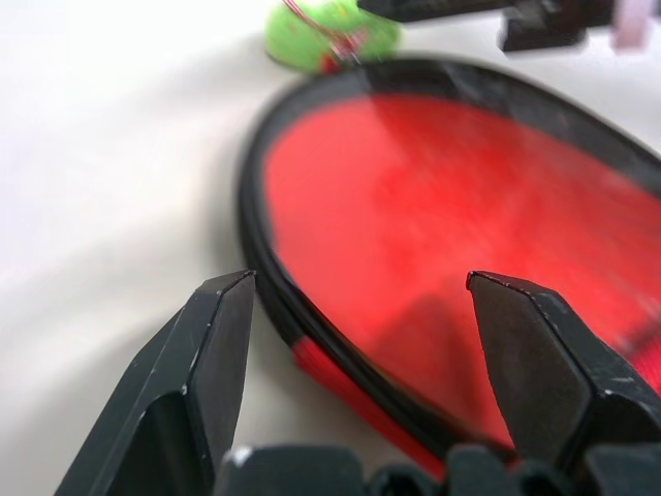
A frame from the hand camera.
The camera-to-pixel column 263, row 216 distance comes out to 5.0 in.
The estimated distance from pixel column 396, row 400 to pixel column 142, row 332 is 3.0 in.
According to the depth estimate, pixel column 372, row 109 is 7.5 in from the camera.
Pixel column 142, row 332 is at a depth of 4.8 in.
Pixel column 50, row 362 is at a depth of 4.4 in.
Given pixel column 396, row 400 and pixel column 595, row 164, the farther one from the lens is pixel column 595, row 164.
